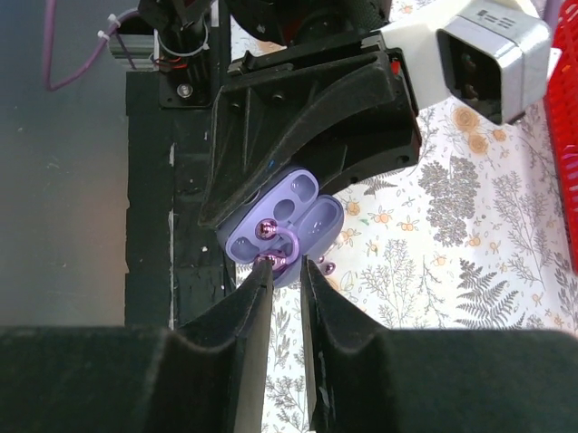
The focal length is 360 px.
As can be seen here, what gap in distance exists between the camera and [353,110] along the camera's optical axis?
17.5cm

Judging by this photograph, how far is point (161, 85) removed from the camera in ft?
1.55

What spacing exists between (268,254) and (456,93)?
0.13 metres

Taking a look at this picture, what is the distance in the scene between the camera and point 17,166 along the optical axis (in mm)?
442

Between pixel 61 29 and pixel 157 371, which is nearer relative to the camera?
pixel 157 371

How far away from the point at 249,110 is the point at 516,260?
0.46 meters

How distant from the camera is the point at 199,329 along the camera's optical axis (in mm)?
76

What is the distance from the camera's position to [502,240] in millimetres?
485

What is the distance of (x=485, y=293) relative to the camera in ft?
1.54

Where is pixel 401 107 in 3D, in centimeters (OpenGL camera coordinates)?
(6.0, 5.8, -19.1)

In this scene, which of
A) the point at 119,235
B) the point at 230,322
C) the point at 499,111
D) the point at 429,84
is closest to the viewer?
the point at 230,322

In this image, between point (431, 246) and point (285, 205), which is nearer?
point (285, 205)

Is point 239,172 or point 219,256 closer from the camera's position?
point 239,172

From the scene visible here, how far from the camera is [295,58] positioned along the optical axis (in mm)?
190

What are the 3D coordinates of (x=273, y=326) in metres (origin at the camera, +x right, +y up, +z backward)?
(-0.019, -0.134, -0.433)

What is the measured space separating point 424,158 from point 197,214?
12.52 inches

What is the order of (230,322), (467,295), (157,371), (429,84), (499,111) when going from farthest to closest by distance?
(467,295), (429,84), (499,111), (230,322), (157,371)

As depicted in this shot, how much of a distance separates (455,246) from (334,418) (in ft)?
1.54

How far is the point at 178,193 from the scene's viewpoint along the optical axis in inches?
17.86

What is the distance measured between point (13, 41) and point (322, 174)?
510 millimetres

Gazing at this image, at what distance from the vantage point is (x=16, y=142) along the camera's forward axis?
447 millimetres

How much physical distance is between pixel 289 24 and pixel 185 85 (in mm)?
259

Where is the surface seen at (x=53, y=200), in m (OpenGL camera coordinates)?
(-0.291, 0.020, -0.438)
